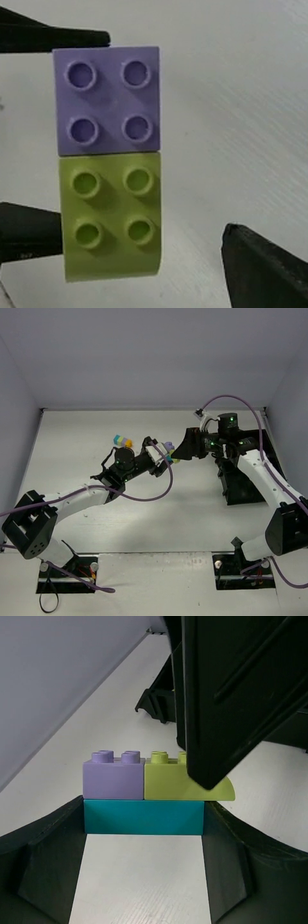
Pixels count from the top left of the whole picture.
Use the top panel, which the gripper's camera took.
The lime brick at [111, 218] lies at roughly 14.9cm from the camera.
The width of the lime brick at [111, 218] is 3.1cm.
